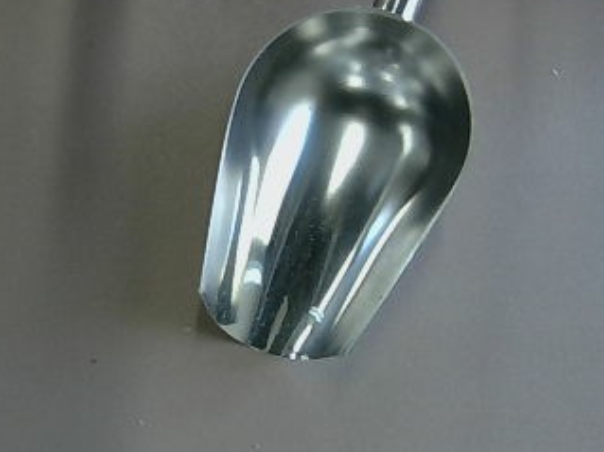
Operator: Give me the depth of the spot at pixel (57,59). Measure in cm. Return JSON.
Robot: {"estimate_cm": 39.4}
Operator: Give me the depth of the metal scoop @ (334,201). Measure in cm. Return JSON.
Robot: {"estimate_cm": 38.6}
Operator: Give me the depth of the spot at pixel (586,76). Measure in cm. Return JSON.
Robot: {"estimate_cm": 42.7}
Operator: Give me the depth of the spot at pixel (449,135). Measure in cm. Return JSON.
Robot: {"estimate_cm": 38.3}
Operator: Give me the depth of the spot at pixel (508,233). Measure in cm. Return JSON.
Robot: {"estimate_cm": 41.0}
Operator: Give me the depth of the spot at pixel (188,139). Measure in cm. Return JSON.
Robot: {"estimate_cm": 39.6}
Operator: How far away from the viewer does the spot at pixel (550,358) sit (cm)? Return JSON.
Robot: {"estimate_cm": 40.3}
